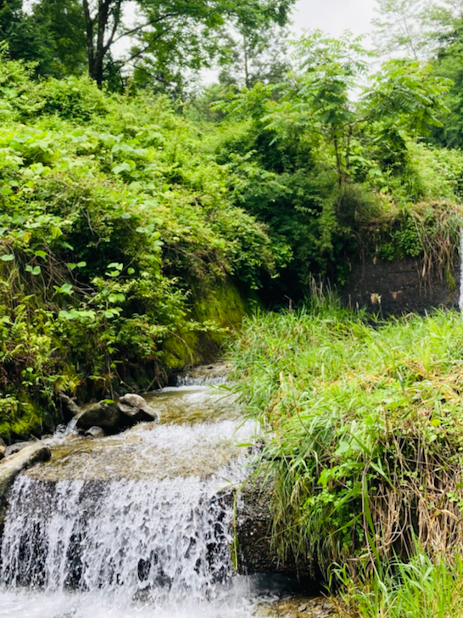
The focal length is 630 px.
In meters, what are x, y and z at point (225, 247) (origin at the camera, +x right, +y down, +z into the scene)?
(-0.09, -0.93, 9.42)

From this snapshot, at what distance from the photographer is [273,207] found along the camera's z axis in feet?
36.8

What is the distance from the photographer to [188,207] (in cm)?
901

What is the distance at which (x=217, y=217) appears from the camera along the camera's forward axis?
9.86m

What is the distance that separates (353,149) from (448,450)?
8.20 metres

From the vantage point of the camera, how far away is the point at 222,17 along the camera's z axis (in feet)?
49.2

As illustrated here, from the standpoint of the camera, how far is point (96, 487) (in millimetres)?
4953

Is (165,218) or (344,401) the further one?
(165,218)

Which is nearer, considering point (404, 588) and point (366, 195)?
point (404, 588)

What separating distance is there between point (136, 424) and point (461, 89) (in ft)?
57.3

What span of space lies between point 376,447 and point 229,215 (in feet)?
21.4

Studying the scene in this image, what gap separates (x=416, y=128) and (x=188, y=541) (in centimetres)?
830

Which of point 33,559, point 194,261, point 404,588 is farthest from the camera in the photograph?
point 194,261

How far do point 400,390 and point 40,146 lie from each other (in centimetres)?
525

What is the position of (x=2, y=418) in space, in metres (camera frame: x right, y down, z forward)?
(-2.19, 1.05, 5.89)

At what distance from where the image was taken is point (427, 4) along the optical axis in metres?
25.7

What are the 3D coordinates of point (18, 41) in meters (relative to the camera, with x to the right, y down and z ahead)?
(-4.82, -6.05, 13.54)

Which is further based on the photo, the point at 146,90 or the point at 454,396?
the point at 146,90

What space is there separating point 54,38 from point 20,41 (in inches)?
70.1

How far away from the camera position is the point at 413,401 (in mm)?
4164

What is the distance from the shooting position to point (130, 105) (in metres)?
11.6

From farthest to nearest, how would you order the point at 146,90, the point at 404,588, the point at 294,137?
the point at 146,90, the point at 294,137, the point at 404,588

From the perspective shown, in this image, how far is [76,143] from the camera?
8.39 m
